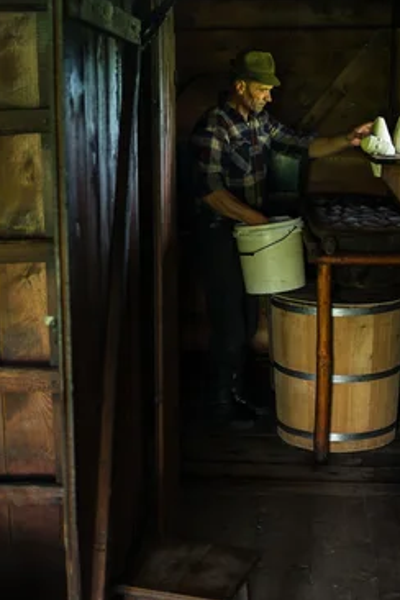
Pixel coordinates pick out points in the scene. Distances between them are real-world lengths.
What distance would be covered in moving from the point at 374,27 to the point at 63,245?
520 cm

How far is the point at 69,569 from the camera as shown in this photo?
2.88 m

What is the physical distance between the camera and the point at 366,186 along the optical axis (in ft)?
25.1

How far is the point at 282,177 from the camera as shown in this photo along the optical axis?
752 cm

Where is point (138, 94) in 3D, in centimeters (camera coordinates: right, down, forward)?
(-26, -86, 398)

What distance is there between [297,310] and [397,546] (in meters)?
1.70

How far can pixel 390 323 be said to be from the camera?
19.7 ft

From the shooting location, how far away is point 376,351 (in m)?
5.93

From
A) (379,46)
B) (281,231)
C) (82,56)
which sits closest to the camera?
(82,56)

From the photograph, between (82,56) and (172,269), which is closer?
(82,56)

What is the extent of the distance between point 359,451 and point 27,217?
3.25 m

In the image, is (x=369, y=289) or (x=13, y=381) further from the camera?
(x=369, y=289)

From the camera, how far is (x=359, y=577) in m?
4.62

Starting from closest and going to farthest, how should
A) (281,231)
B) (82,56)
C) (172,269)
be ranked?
1. (82,56)
2. (172,269)
3. (281,231)

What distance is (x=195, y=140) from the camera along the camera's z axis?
20.4 feet

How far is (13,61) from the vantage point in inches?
143

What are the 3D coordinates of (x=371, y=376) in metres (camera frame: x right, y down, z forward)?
(1.09, 0.49, 5.94)

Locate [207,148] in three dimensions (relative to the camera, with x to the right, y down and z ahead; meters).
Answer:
(0.05, -0.99, 6.17)

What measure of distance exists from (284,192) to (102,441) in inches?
186

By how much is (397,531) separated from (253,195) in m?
2.59

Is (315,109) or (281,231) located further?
(315,109)

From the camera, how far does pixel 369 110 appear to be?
7.38 meters

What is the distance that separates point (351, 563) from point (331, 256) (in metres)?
1.91
